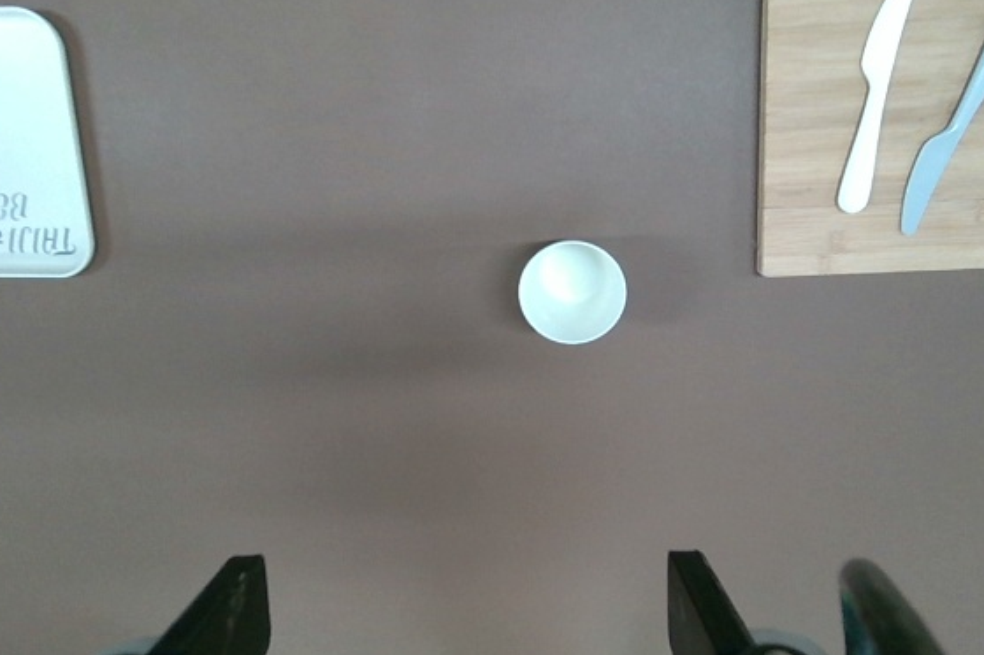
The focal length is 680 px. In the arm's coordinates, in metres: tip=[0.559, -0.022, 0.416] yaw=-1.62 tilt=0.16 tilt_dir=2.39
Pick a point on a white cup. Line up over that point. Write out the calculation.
White cup: at (571, 285)
Where the gripper would land: (541, 279)
Error right in the image ≈ 0.023 m
Error up in the image ≈ -0.008 m
Image right, in the arm's axes = (cos(yaw), sin(yaw)) = (cos(-1.62), sin(-1.62)) = (-0.049, -0.999)
Image up, in the arm's axes = (-sin(yaw), cos(yaw)) = (0.999, -0.049)
Move = error right × image right + error up × image up = 0.023 × (-0.049, -0.999) + (-0.008) × (0.999, -0.049) = (-0.009, -0.023) m
New position = tip + move = (0.559, -0.022) + (-0.009, -0.023) = (0.550, -0.045) m
Distance to move = √((-0.009)² + (-0.023)²) = 0.025 m
Lined up to begin with (within 0.02 m)? 0.025 ≥ 0.02, so no
